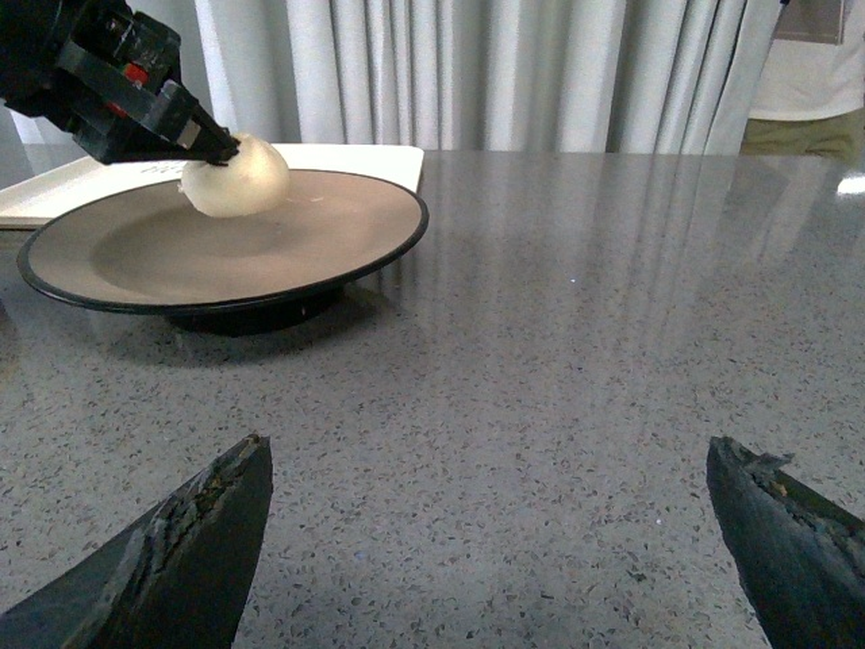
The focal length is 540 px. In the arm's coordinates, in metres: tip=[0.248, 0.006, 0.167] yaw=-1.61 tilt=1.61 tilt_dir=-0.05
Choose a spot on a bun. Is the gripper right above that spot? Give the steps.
Bun: pixel (237, 180)
Going straight down, the gripper lands: below the image
Error right in the image ≈ -0.132 m
Error up in the image ≈ 0.268 m
Image right, in the arm's axes = (cos(yaw), sin(yaw)) = (cos(-1.61), sin(-1.61)) = (-0.039, -0.999)
Image up, in the arm's axes = (-sin(yaw), cos(yaw)) = (0.999, -0.039)
Move = error right * image right + error up * image up = -0.132 * (-0.039, -0.999) + 0.268 * (0.999, -0.039) = (0.273, 0.121) m
Goal = tip + move = (0.248, 0.006) + (0.273, 0.121) = (0.521, 0.127) m
Length of the move = sqrt(0.273^2 + 0.121^2) = 0.299 m
Lined up (within 0.02 m)? 0.299 >= 0.02, so no
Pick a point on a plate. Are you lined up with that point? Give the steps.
Plate: pixel (204, 258)
Going straight down, the gripper lands: below the image
Error right in the image ≈ -0.164 m
Error up in the image ≈ 0.267 m
Image right, in the arm's axes = (cos(yaw), sin(yaw)) = (cos(-1.61), sin(-1.61)) = (-0.039, -0.999)
Image up, in the arm's axes = (-sin(yaw), cos(yaw)) = (0.999, -0.039)
Move = error right * image right + error up * image up = -0.164 * (-0.039, -0.999) + 0.267 * (0.999, -0.039) = (0.273, 0.153) m
Goal = tip + move = (0.248, 0.006) + (0.273, 0.153) = (0.521, 0.159) m
Length of the move = sqrt(0.273^2 + 0.153^2) = 0.313 m
Lined up (within 0.02 m)? 0.313 >= 0.02, so no
